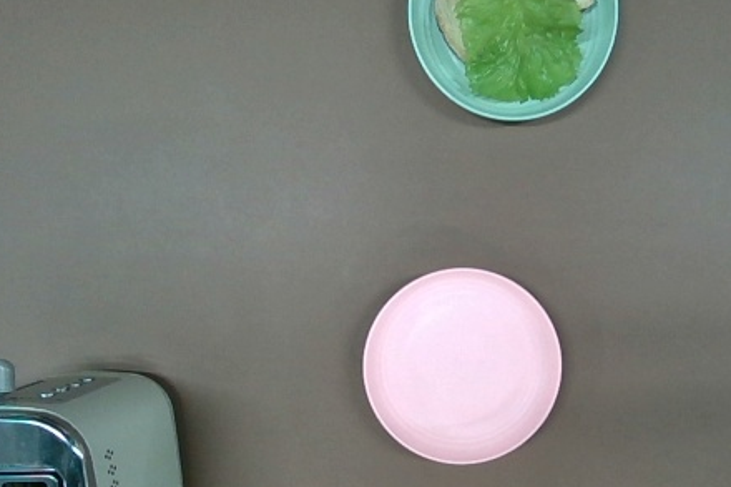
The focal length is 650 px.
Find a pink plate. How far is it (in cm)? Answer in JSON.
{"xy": [464, 356], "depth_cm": 66.1}
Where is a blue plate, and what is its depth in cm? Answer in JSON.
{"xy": [600, 20], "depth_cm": 60.4}
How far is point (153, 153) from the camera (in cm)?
62.7
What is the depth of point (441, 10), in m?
0.598
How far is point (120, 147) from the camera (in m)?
0.625
